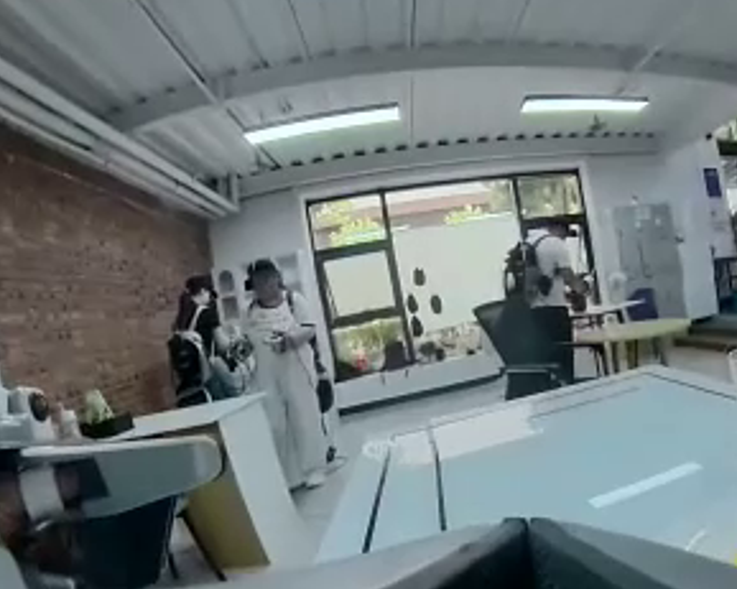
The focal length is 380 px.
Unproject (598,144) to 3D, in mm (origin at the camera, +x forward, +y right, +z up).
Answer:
(4094, 2705, 1999)

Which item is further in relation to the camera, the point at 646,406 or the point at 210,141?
the point at 210,141

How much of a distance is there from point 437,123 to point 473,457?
409.3 centimetres

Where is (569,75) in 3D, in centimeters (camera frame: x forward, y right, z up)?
(298.2, 166.8, 209.5)

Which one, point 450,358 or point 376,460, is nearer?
point 376,460

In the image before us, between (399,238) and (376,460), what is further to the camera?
(399,238)

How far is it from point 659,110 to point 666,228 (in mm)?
1452

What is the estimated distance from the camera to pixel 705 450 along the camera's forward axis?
0.28 metres

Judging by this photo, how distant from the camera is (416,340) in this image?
467.0 centimetres

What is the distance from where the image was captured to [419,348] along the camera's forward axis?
466.3 centimetres

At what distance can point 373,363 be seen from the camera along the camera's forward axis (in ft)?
15.59

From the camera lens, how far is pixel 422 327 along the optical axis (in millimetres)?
4662

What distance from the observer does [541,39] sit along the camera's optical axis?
251.4cm

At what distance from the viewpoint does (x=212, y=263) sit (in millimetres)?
4757

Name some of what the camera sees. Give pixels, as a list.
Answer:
- red brick wall [49, 291]

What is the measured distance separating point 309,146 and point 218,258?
163.0 cm

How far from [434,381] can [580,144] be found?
3513 millimetres

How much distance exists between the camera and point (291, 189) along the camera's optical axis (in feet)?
15.47
